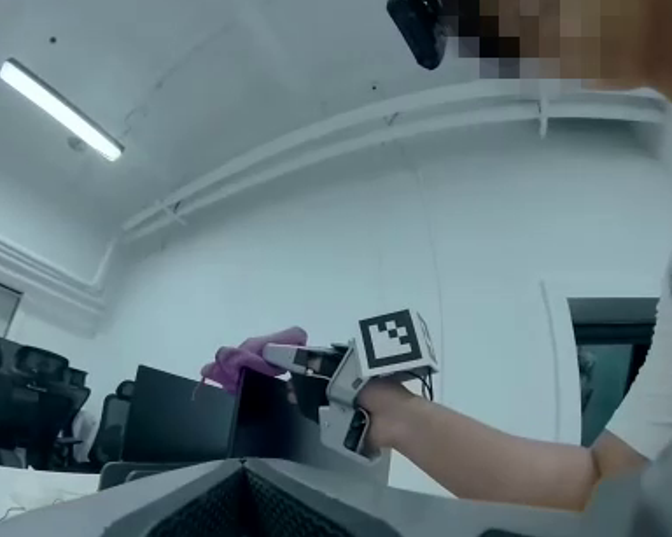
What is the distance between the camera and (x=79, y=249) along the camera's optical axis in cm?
225.9

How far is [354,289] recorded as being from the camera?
159.1cm

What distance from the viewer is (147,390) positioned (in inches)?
17.62

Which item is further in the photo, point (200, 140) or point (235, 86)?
point (200, 140)

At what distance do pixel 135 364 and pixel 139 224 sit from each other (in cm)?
169.7

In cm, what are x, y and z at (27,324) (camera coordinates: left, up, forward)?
(326.6, -41.6, 155.0)

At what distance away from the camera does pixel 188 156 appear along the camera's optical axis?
2.45 meters

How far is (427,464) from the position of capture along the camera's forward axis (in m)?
0.21

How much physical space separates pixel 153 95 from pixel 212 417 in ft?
8.77

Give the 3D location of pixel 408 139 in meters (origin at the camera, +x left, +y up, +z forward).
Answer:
(-0.598, 1.013, 2.150)

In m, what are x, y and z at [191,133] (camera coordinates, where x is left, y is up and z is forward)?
(1.279, 1.386, 2.266)

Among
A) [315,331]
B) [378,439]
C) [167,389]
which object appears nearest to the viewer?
[378,439]

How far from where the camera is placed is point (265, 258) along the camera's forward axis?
1.99 metres

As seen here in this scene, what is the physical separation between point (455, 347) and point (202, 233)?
95.63 inches

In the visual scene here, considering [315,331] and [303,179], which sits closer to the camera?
[315,331]

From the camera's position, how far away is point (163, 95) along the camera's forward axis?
1.90 metres

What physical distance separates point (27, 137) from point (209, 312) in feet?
9.65

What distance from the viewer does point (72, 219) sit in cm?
221.4

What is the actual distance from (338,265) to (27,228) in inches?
129.53

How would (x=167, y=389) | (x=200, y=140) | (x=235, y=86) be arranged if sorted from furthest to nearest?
1. (x=200, y=140)
2. (x=235, y=86)
3. (x=167, y=389)

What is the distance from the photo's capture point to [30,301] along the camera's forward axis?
5.428 feet

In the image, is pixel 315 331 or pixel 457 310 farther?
pixel 315 331

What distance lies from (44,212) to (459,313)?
3.95 metres
